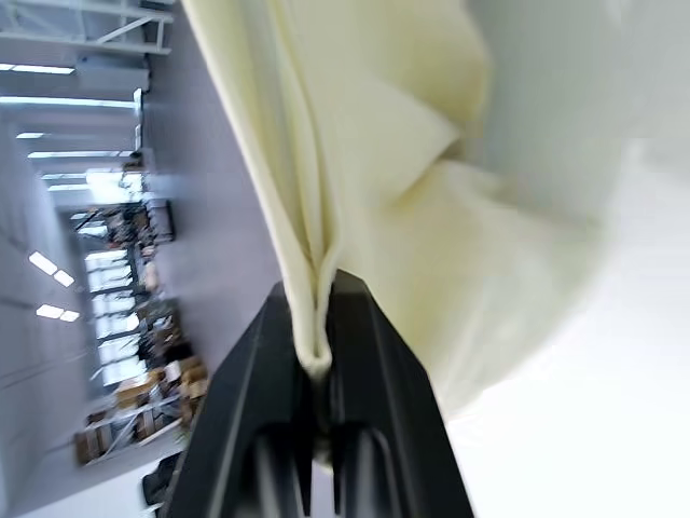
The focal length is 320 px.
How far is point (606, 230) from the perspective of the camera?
16.0cm

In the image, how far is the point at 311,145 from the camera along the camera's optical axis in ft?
0.250

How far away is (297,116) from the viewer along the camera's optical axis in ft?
0.247

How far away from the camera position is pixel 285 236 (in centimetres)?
6.6

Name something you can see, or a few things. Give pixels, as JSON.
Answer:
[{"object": "T-shirt", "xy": [430, 162]}]

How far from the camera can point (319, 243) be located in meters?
0.072

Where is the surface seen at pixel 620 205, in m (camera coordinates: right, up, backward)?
(0.132, 0.033, -0.157)

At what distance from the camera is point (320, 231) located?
0.073 metres

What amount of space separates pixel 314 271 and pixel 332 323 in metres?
0.012

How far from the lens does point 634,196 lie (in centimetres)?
15.2

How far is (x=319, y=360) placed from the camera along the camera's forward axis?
61 mm

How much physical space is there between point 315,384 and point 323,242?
31 mm

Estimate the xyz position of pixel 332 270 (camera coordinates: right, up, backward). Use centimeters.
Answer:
(-0.3, 0.1, -7.0)
